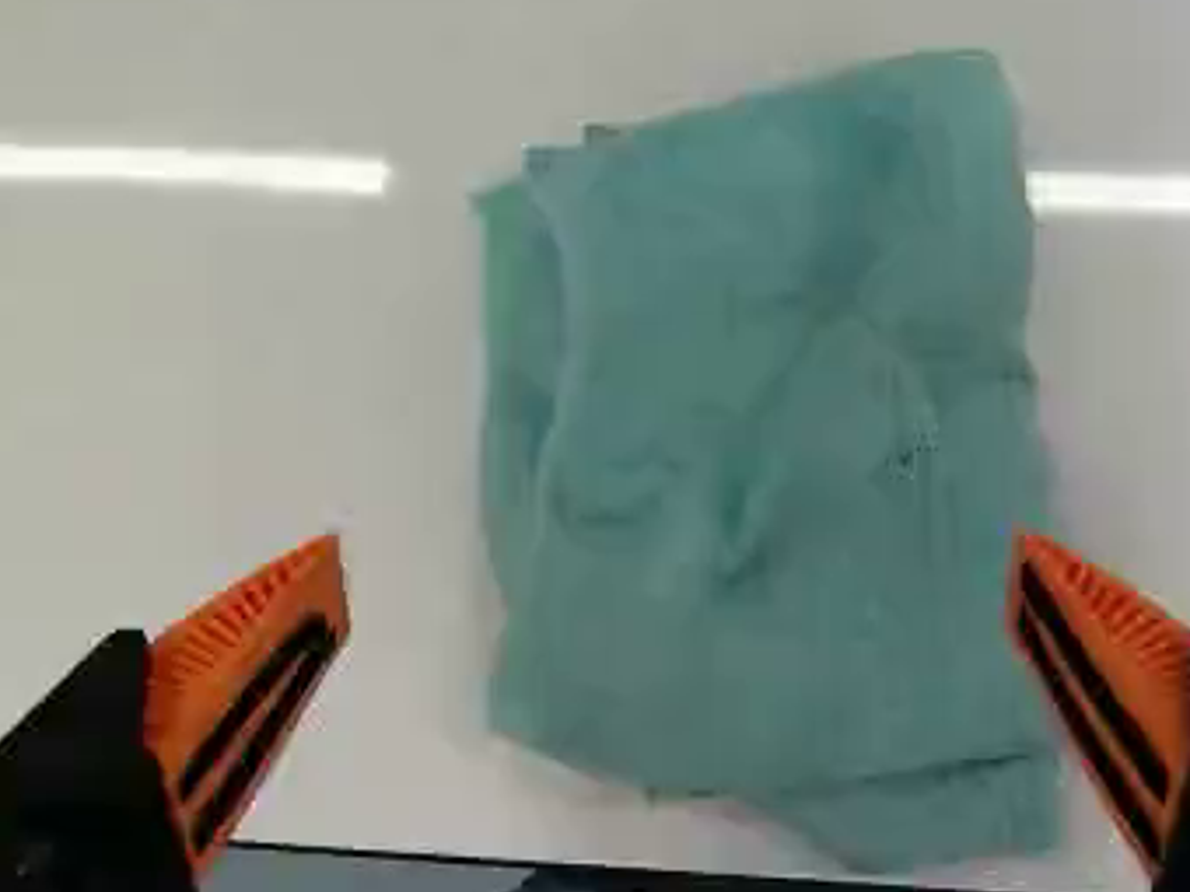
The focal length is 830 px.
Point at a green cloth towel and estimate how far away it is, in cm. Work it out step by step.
Position in the image: (761, 480)
Edge pixels: (749, 99), (776, 812)
Span in pixels = √((776 − 749)² + (812 − 99)²) = 714 px
True span ≈ 23.0 cm
Depth = focal length × true span ÷ span in pixels = 830 × 23.0 ÷ 714 = 26.7 cm
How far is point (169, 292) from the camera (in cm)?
31.4
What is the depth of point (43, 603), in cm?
29.1
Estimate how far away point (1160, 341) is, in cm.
27.9
